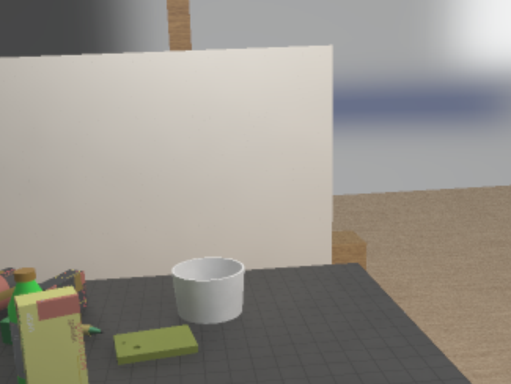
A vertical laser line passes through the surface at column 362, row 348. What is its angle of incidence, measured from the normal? 0°
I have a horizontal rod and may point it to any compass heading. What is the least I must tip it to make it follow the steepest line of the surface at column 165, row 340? 0°
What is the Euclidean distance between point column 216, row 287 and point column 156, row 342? 0.146 m
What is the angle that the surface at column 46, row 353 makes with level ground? 90°
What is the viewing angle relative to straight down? 79°
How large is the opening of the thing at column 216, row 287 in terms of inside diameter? 0.127 m
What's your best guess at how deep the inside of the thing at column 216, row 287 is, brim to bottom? 0.081 m
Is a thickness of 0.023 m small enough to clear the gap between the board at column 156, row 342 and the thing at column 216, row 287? yes
